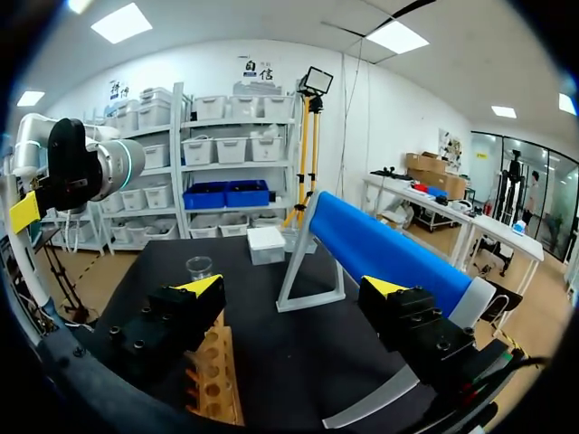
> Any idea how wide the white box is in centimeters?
~11 cm.
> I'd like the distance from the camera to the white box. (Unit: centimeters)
~55 cm.
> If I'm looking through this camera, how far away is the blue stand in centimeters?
~16 cm.
